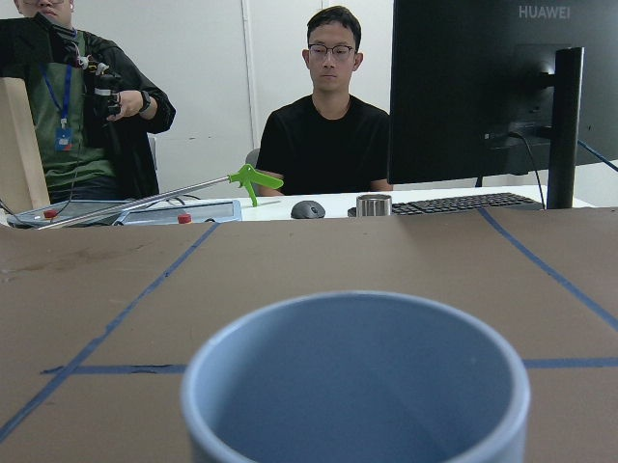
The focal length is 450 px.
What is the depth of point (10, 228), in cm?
72.7
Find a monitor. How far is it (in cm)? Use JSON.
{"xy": [479, 79], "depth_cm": 73.0}
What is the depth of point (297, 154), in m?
1.537
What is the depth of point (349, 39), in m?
1.445
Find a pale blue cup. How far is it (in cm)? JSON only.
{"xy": [423, 397], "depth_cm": 15.3}
